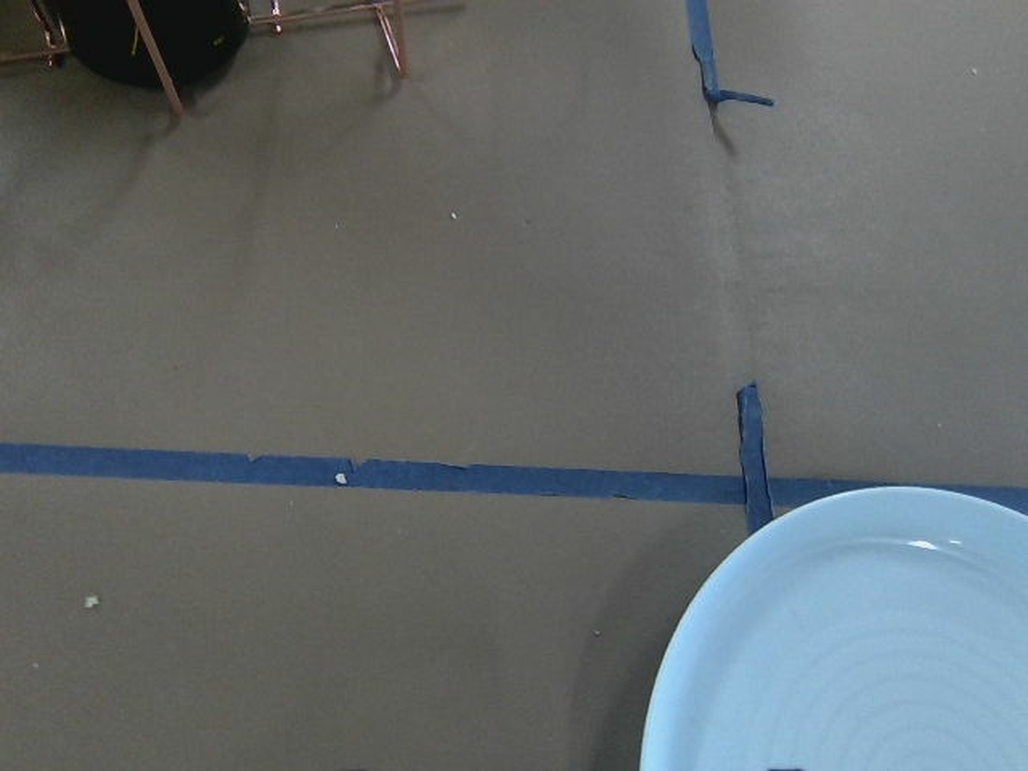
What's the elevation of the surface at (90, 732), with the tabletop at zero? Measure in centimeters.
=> 0.0
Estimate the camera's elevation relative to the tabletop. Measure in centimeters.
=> 23.6
